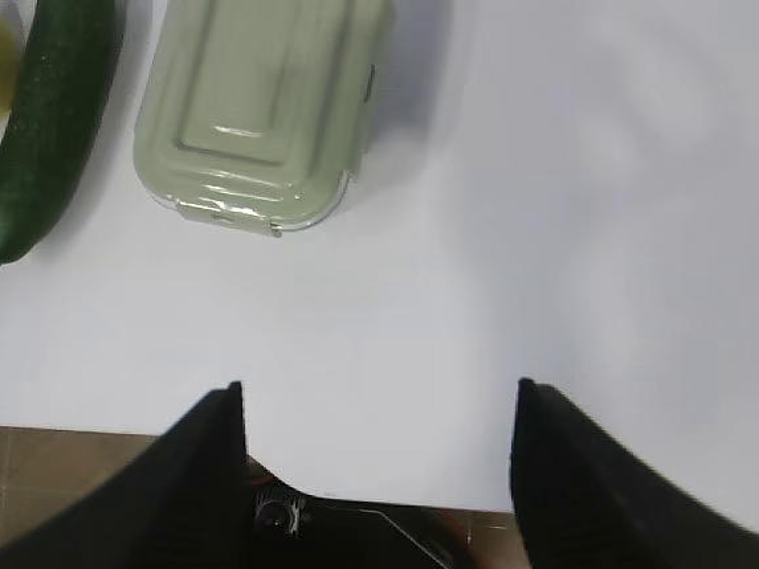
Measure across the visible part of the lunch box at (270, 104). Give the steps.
True size ≈ 10.2 cm
Endpoints: (148, 77), (366, 126)
Size in pixels = √((366 - 148)² + (126 - 77)²) = 223 px
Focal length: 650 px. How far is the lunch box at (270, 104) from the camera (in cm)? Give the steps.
Depth = focal length · true size / size in pixels = 650 · 10.2 / 223 = 29.7 cm
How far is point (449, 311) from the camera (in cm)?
32.3
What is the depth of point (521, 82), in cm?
33.3
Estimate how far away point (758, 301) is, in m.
0.30
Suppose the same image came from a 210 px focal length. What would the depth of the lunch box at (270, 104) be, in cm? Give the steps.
Depth = focal length · true size / size in pixels = 210 · 10.2 / 223 = 9.6 cm
